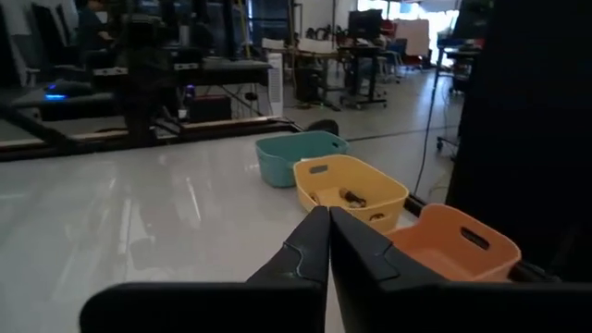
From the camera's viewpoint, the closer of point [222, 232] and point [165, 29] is point [222, 232].
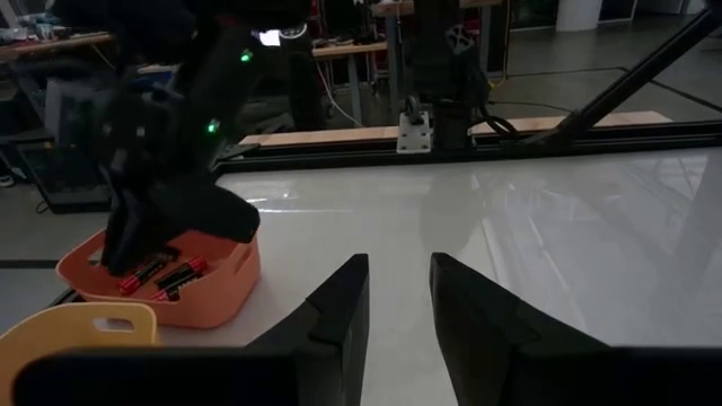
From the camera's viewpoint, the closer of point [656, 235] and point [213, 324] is point [213, 324].
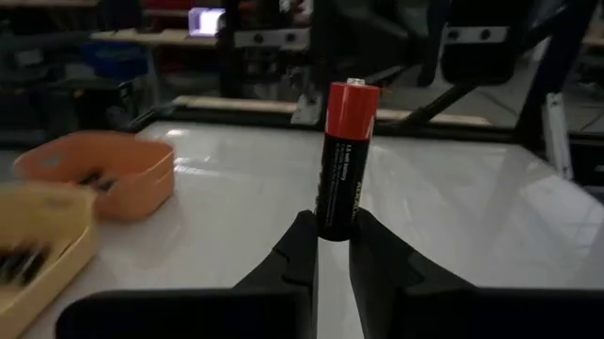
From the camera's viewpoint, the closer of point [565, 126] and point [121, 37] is point [565, 126].
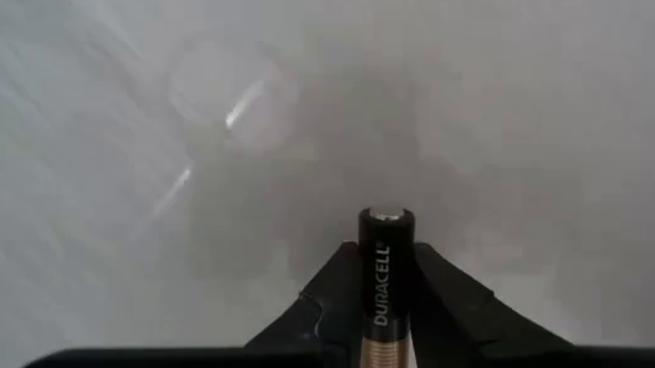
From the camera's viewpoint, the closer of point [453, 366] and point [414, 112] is point [453, 366].
